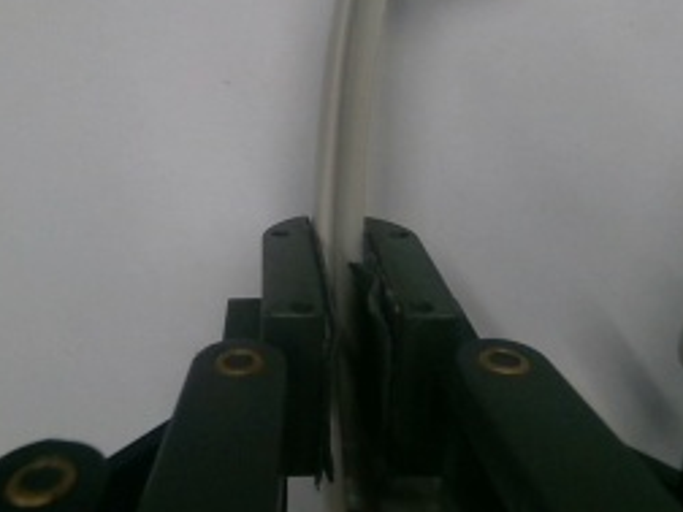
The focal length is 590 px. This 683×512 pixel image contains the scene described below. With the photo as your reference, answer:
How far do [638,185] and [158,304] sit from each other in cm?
9.7

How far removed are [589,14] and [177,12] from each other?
92 mm

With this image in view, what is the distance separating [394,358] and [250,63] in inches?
3.24

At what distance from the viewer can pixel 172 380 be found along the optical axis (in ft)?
0.376

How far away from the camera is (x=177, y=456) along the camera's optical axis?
5.6 centimetres

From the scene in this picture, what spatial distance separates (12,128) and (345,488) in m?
0.109

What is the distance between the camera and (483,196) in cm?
12.0

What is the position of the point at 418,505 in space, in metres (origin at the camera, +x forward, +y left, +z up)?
(0.085, -0.010, -0.035)

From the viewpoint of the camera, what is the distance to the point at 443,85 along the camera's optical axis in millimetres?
126

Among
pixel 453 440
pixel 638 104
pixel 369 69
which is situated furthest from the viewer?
pixel 638 104

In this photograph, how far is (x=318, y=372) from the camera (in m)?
0.078

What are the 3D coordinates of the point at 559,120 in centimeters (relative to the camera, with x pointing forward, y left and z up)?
(12.3, -4.4, 2.8)

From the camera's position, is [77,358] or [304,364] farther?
[77,358]

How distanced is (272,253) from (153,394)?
0.150ft

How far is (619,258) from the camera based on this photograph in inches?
4.56

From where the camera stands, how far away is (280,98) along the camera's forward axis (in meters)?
0.128

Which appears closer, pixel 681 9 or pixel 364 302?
pixel 364 302

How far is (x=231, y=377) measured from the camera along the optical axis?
6.7 centimetres

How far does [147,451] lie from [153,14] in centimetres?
10.9

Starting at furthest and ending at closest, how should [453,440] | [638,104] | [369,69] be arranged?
[638,104] > [369,69] > [453,440]

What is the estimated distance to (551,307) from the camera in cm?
11.4

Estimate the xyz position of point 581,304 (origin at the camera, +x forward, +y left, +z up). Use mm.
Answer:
(114, -44, -9)

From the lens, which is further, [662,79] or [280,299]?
[662,79]
